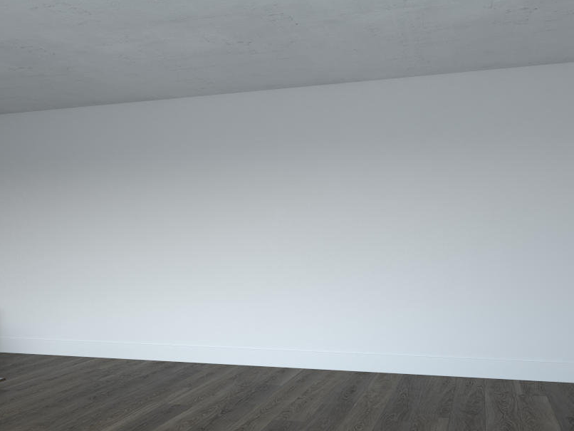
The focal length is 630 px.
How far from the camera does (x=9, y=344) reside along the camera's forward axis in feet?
27.4

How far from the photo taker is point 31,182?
8365 millimetres

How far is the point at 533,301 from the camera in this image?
21.4 feet

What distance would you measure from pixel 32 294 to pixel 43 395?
101 inches

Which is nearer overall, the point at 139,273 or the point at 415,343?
the point at 415,343

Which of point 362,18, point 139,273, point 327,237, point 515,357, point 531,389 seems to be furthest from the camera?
point 139,273

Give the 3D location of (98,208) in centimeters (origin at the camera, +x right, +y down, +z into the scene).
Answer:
(-242, -9, 805)

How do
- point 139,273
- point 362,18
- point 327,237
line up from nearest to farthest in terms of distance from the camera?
point 362,18
point 327,237
point 139,273

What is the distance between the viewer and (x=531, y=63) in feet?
21.2

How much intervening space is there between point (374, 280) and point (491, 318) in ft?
4.12

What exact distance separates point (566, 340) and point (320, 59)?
147 inches

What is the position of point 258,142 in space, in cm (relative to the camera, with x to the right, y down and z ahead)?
(-34, -86, 744)

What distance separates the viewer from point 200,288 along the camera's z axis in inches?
299

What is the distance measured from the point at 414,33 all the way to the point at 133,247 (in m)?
4.35

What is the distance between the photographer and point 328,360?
23.3ft

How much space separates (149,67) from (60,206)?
2.81 m

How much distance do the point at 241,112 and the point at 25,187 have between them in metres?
3.20

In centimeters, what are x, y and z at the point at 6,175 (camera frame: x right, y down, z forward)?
(-381, -54, 848)

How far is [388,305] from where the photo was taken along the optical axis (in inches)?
273

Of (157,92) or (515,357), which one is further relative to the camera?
(157,92)

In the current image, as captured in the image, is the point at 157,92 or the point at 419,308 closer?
the point at 419,308

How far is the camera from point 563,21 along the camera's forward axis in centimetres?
523

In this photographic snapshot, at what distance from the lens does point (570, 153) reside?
21.2 ft
